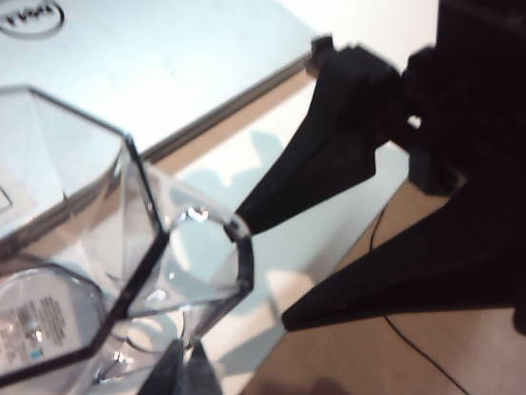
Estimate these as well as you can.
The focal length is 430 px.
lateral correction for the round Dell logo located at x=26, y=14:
Left.
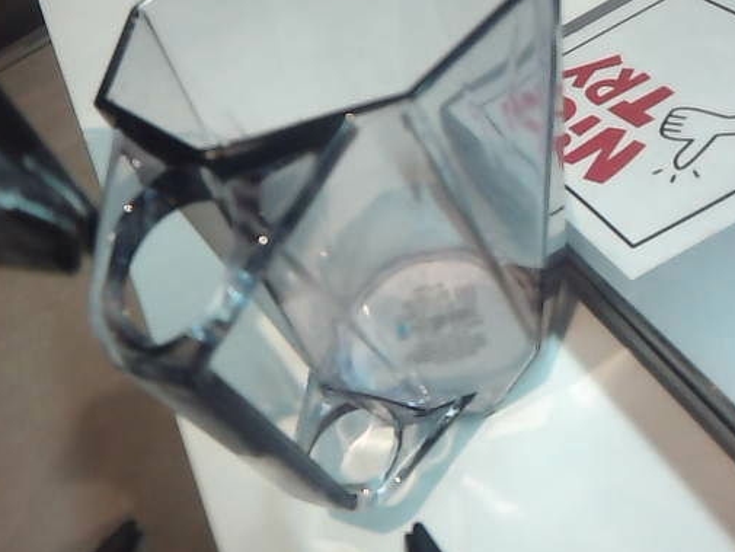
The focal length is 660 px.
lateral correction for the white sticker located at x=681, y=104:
Right.
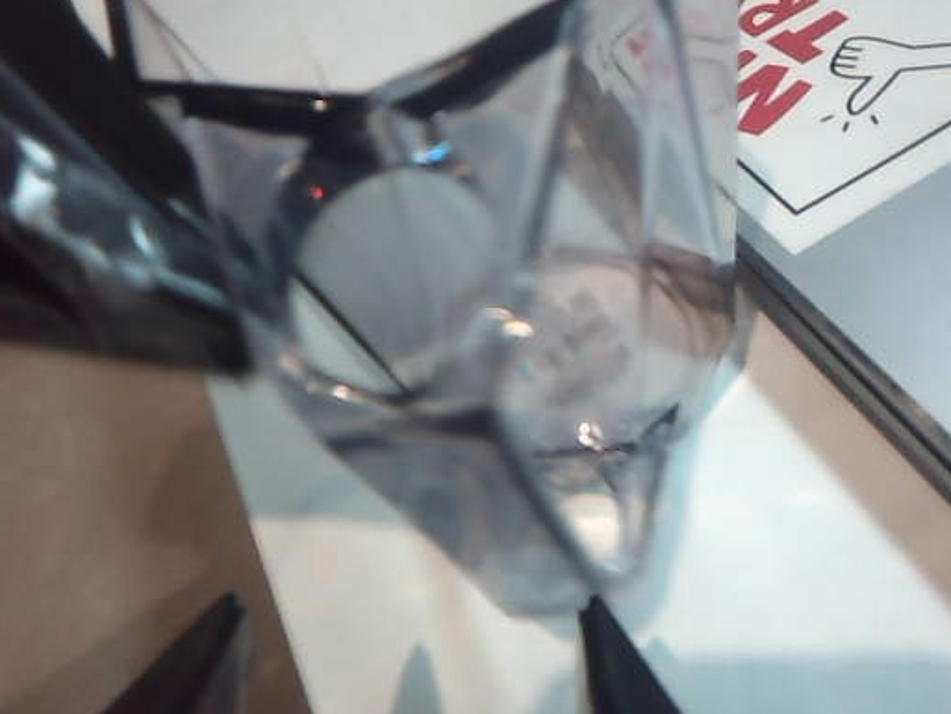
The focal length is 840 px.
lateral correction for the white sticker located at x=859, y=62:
Right.
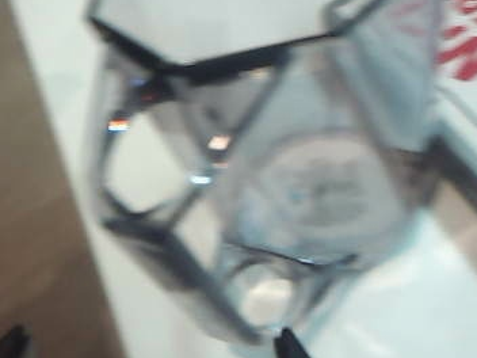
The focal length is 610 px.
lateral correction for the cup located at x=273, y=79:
Right.
